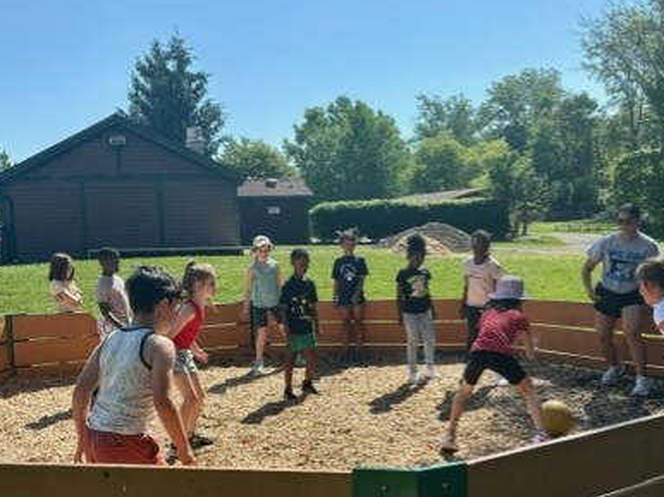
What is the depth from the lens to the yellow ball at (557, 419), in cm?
844.5
